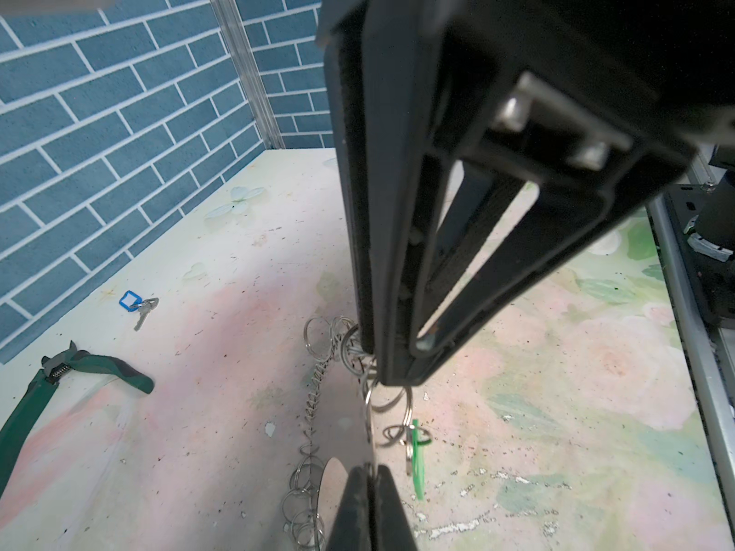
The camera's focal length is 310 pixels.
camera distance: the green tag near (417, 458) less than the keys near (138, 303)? yes
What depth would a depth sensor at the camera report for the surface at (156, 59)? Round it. about 56 centimeters
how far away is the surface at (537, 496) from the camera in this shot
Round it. about 19 centimeters
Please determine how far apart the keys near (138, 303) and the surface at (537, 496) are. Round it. about 49 centimeters
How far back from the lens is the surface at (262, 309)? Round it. about 37 centimeters
